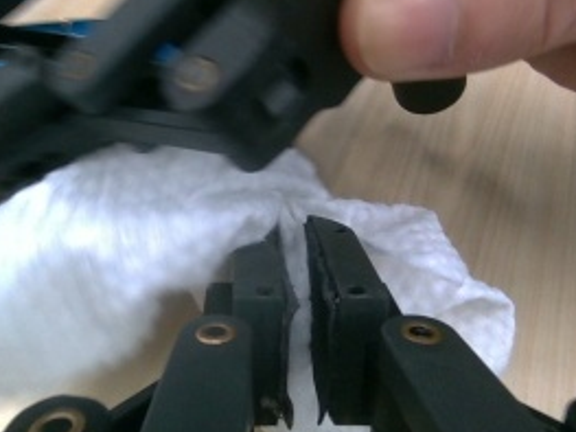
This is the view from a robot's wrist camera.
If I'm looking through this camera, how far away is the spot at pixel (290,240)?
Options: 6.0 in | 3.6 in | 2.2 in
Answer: 3.6 in
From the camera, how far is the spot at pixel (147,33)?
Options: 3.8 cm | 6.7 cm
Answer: 6.7 cm
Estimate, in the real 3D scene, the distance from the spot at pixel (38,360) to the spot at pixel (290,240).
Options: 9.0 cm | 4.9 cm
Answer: 4.9 cm
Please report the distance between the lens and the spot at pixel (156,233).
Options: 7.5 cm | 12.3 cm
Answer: 7.5 cm
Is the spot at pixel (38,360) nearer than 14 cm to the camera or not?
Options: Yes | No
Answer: Yes
